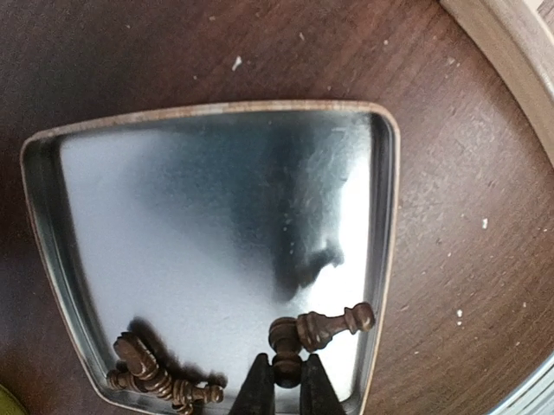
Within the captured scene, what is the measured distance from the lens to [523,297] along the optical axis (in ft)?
0.419

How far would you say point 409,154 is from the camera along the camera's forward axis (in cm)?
11.0

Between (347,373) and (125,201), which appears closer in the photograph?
(125,201)

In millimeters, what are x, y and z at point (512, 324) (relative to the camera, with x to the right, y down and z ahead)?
(140, 67, 133)

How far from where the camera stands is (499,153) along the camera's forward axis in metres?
0.108

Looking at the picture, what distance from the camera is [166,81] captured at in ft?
0.346

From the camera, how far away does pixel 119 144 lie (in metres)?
0.110

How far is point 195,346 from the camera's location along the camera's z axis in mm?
139

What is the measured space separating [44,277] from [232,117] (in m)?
0.151

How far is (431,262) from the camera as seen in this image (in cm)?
12.3

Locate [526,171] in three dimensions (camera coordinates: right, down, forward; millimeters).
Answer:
(119, -22, 109)

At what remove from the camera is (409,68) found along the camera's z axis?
0.330 ft

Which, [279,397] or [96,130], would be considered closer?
[96,130]

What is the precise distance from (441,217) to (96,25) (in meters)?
0.183

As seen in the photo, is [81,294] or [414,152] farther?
[81,294]

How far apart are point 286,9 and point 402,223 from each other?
0.101 m

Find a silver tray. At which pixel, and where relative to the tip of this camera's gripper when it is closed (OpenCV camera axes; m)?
(52, 259), offset (-0.123, -0.030, 0.026)

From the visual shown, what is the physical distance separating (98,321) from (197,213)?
97 mm
